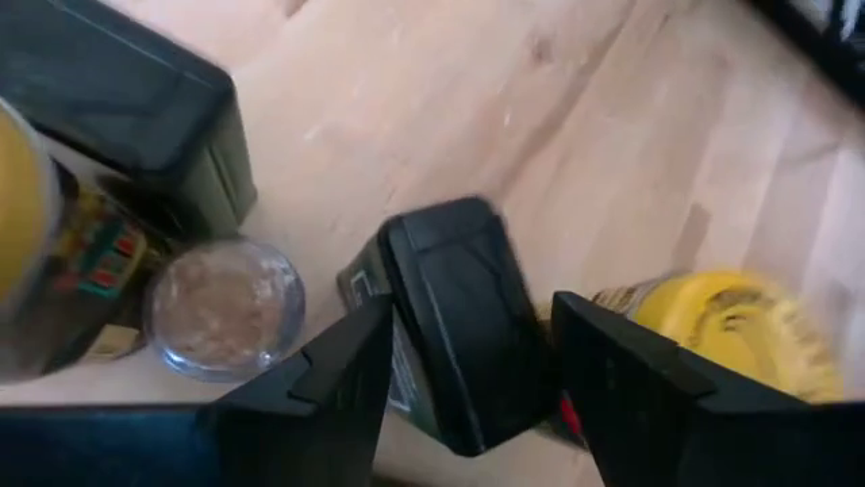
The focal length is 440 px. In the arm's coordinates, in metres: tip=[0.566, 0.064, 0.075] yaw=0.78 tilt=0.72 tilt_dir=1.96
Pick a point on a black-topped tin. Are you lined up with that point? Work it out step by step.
Black-topped tin: at (453, 292)
Spot straight below the gripper: (473, 315)
Gap right in the picture ≈ -0.010 m
Gap up in the picture ≈ 0.003 m
Picture right, in the arm's axes = (cos(yaw), sin(yaw)) = (cos(0.78), sin(0.78)) = (0.711, 0.703)
Picture up, in the arm's axes = (-sin(yaw), cos(yaw)) = (-0.703, 0.711)
Move = gap right × picture right + gap up × picture up = -0.010 × (0.711, 0.703) + 0.003 × (-0.703, 0.711) = (-0.009, -0.005) m
Target = tip + move = (0.566, 0.064) + (-0.009, -0.005) = (0.557, 0.059) m
Distance to move = √((-0.009)² + (-0.005)²) = 0.010 m
Lined up (within 0.02 m)? 0.010 < 0.02, so yes
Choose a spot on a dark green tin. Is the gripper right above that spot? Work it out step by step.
Dark green tin: at (135, 110)
Spot straight below the gripper: (473, 315)
Gap right in the picture ≈ -0.077 m
Gap up in the picture ≈ 0.035 m
Picture right, in the arm's axes = (cos(yaw), sin(yaw)) = (cos(0.78), sin(0.78)) = (0.711, 0.703)
Picture up, in the arm's axes = (-sin(yaw), cos(yaw)) = (-0.703, 0.711)
Move = gap right × picture right + gap up × picture up = -0.077 × (0.711, 0.703) + 0.035 × (-0.703, 0.711) = (-0.079, -0.029) m
Target = tip + move = (0.566, 0.064) + (-0.079, -0.029) = (0.487, 0.035) m
Distance to move = √((-0.079)² + (-0.029)²) = 0.084 m
Lined up (within 0.02 m)? 0.084 ≥ 0.02, so no
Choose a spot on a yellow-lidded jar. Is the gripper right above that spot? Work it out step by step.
Yellow-lidded jar: at (730, 332)
Spot straight below the gripper: (473, 315)
Gap right in the picture ≈ 0.041 m
Gap up in the picture ≈ -0.007 m
Picture right, in the arm's axes = (cos(yaw), sin(yaw)) = (cos(0.78), sin(0.78)) = (0.711, 0.703)
Picture up, in the arm's axes = (-sin(yaw), cos(yaw)) = (-0.703, 0.711)
Move = gap right × picture right + gap up × picture up = 0.041 × (0.711, 0.703) + (-0.007) × (-0.703, 0.711) = (0.034, 0.024) m
Target = tip + move = (0.566, 0.064) + (0.034, 0.024) = (0.600, 0.088) m
Distance to move = √(0.034² + 0.024²) = 0.042 m
Lined up (within 0.02 m)? 0.042 ≥ 0.02, so no
